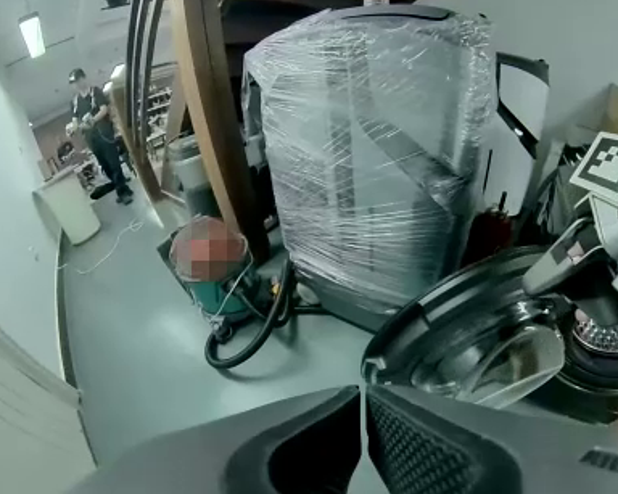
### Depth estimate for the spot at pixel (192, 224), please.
1.010 meters, roughly.

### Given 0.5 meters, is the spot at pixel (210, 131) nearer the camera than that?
No

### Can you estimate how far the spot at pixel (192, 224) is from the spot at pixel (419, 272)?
Just about 0.905 meters.

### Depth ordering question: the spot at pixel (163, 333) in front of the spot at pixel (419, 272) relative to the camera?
No

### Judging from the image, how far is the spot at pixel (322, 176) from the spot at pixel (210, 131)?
I'd say 0.608 meters.

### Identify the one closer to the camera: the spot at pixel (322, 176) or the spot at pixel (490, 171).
Looks like the spot at pixel (322, 176).

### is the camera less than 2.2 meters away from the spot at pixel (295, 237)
Yes

